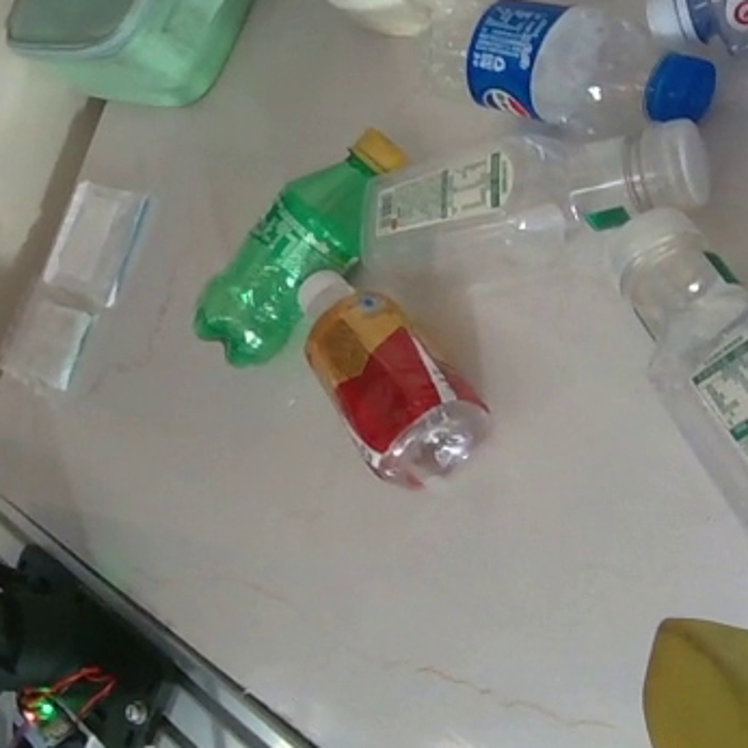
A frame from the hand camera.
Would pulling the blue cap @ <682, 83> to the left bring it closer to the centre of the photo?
Yes
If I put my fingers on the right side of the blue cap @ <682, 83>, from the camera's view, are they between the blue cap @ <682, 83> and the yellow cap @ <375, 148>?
No
